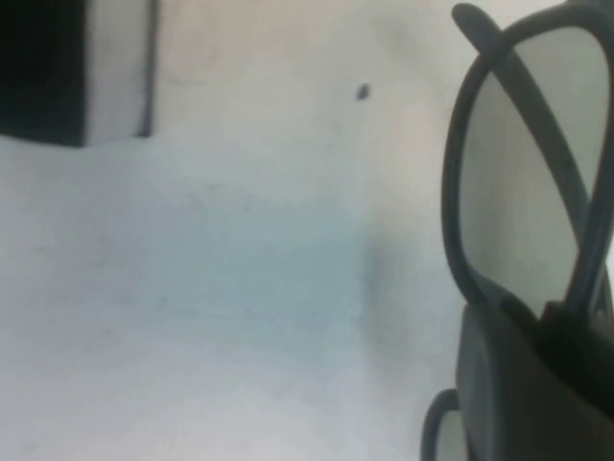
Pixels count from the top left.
Prompt: From point (409, 387), how far is point (371, 418) in meters?
Response: 0.016

Prompt: Kindly provide the distance between point (242, 280) and point (87, 324). (Unit: meters)
Response: 0.056

Prompt: camera to point (104, 172) distance pls
(Unit: meters)
Response: 0.177

Prompt: Depth estimate for point (202, 344), please. (Unit: meters)
Response: 0.187

